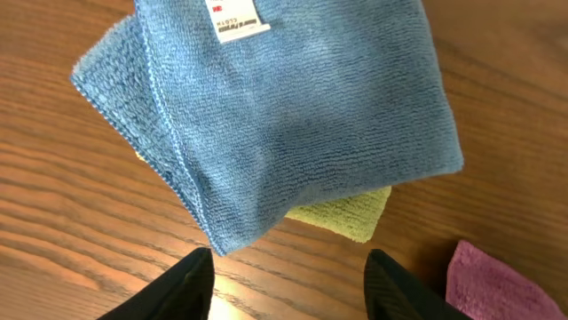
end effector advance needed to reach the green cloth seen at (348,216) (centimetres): 7
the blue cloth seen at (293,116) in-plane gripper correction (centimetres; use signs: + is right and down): (0, -3)
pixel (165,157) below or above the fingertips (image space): above
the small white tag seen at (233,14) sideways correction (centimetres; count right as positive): -2
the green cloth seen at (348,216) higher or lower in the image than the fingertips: higher
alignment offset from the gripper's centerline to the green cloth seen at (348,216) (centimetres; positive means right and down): (4, 3)
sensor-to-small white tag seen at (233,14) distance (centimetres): 12
